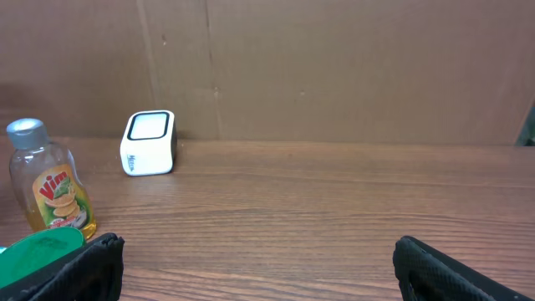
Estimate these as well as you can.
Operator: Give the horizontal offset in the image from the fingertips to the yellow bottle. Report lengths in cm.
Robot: Left 24.5 centimeters
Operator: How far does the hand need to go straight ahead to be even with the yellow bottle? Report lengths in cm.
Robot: 18.4 centimeters
